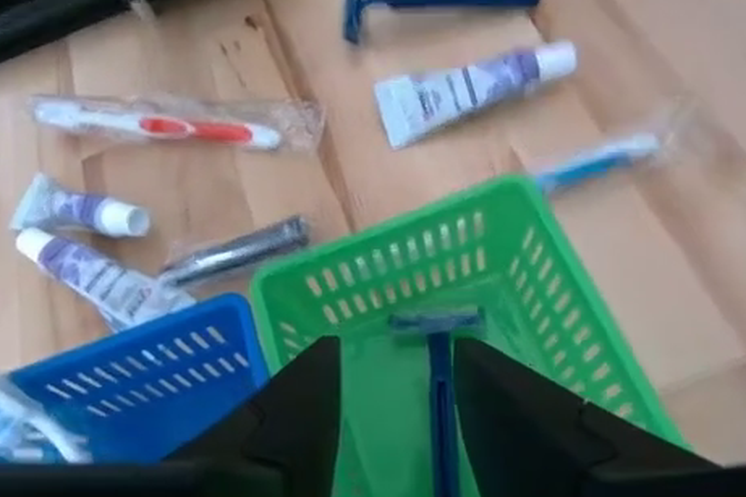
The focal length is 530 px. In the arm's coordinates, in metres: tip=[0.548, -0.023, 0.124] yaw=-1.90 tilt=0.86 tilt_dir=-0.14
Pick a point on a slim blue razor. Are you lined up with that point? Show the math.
Slim blue razor: at (439, 399)
Going straight down, the gripper lands at: (442, 455)
Offset right in the picture ≈ 0.001 m
Offset up in the picture ≈ 0.022 m
Picture right, in the arm's axes = (cos(yaw), sin(yaw)) = (cos(-1.90), sin(-1.90)) = (-0.323, -0.946)
Picture up, in the arm's axes = (-sin(yaw), cos(yaw)) = (0.946, -0.323)
Move = offset right · picture right + offset up · picture up = 0.001 · (-0.323, -0.946) + 0.022 · (0.946, -0.323) = (0.020, -0.008) m
Target = tip + move = (0.548, -0.023) + (0.020, -0.008) = (0.568, -0.031) m
Length of the move = √(0.020² + (-0.008)²) = 0.022 m
Lined up (within 0.02 m)? 0.022 ≥ 0.02, so no
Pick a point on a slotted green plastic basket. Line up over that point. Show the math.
Slotted green plastic basket: at (554, 301)
Going straight down, the gripper lands at: (442, 455)
Offset right in the picture ≈ 0.047 m
Offset up in the picture ≈ 0.047 m
Picture right, in the arm's axes = (cos(yaw), sin(yaw)) = (cos(-1.90), sin(-1.90)) = (-0.323, -0.946)
Picture up, in the arm's axes = (-sin(yaw), cos(yaw)) = (0.946, -0.323)
Move = offset right · picture right + offset up · picture up = 0.047 · (-0.323, -0.946) + 0.047 · (0.946, -0.323) = (0.029, -0.060) m
Target = tip + move = (0.548, -0.023) + (0.029, -0.060) = (0.577, -0.083) m
Length of the move = √(0.029² + (-0.060)²) = 0.067 m
Lined up before moving (within 0.02 m)? 0.067 ≥ 0.02, so no
